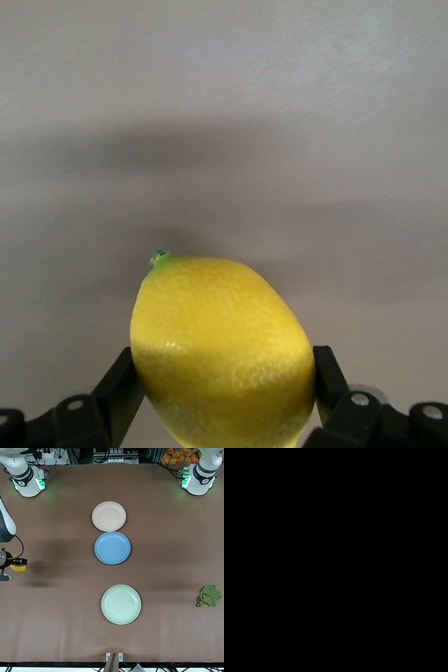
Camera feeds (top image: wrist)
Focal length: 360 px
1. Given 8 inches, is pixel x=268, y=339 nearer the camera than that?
Yep
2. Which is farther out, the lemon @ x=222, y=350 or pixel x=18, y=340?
Pixel x=18, y=340
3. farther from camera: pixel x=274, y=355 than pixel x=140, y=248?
Nope
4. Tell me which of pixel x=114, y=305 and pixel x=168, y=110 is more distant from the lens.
Pixel x=114, y=305
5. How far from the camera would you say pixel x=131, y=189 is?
8.6 inches
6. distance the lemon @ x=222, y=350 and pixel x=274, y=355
0.6 inches
